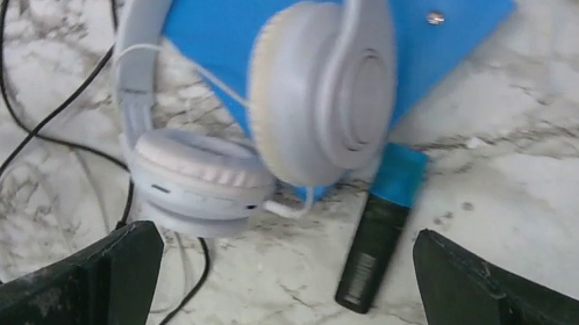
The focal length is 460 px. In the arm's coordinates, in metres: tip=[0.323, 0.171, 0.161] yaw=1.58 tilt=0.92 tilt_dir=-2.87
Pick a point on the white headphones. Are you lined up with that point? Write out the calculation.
White headphones: pixel (322, 63)
Where the gripper would land if it went straight down: (364, 214)
Gap right in the image ≈ 0.001 m
Gap up in the image ≈ 0.070 m
Image right, in the arm's axes = (cos(yaw), sin(yaw)) = (cos(1.58), sin(1.58)) = (-0.009, 1.000)
Image up, in the arm's axes = (-sin(yaw), cos(yaw)) = (-1.000, -0.009)
Move = gap right × image right + gap up × image up = 0.001 × (-0.009, 1.000) + 0.070 × (-1.000, -0.009) = (-0.070, 0.000) m
Goal = tip + move = (0.323, 0.171) + (-0.070, 0.000) = (0.253, 0.171) m
Distance to move = √((-0.070)² + 0.000²) = 0.070 m
Lined up (within 0.02 m)? 0.070 ≥ 0.02, so no
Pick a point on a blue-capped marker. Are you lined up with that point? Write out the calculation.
Blue-capped marker: pixel (394, 189)
Where the gripper would land if it went straight down: (364, 214)
Gap right in the image ≈ 0.018 m
Gap up in the image ≈ 0.015 m
Image right, in the arm's axes = (cos(yaw), sin(yaw)) = (cos(1.58), sin(1.58)) = (-0.009, 1.000)
Image up, in the arm's axes = (-sin(yaw), cos(yaw)) = (-1.000, -0.009)
Move = gap right × image right + gap up × image up = 0.018 × (-0.009, 1.000) + 0.015 × (-1.000, -0.009) = (-0.015, 0.018) m
Goal = tip + move = (0.323, 0.171) + (-0.015, 0.018) = (0.308, 0.189) m
Distance to move = √((-0.015)² + 0.018²) = 0.023 m
Lined up (within 0.02 m)? 0.023 ≥ 0.02, so no
